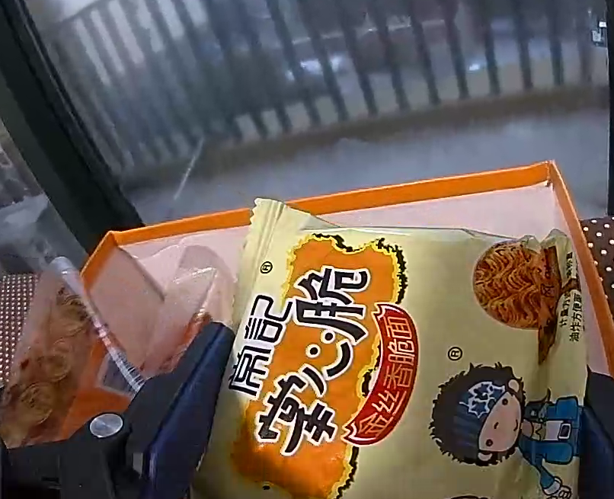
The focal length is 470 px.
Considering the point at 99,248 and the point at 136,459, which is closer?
the point at 136,459

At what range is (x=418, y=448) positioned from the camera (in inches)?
3.45

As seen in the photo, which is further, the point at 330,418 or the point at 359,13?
the point at 359,13

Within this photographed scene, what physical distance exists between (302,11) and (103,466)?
48.3cm

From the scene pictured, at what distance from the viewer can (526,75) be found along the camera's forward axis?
44.3cm

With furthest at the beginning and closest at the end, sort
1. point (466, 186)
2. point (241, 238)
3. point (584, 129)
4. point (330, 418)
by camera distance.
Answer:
point (584, 129) > point (241, 238) > point (466, 186) > point (330, 418)

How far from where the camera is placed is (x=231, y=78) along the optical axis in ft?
1.756

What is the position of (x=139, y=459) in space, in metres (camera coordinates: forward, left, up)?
(0.073, 0.030, -0.036)

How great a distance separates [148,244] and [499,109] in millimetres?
395

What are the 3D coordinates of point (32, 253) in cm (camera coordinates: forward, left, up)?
(151.9, 101.6, -3.6)

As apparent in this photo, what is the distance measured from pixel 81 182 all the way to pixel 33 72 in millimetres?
182

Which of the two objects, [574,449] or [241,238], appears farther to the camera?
[241,238]

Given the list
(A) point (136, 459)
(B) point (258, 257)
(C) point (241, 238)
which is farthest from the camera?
(C) point (241, 238)

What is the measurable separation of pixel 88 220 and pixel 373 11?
0.512 m

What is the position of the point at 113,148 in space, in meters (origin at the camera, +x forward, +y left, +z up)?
(0.663, 0.300, 0.146)

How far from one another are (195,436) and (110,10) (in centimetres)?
57.4

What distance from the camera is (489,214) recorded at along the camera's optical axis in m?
0.236

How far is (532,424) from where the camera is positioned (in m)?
0.084

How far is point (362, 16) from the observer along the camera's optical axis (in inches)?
17.50

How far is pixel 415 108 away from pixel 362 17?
12.3cm

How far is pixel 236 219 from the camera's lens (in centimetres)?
28.7

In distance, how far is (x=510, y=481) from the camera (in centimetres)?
8.1

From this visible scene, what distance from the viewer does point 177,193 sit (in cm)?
69.5
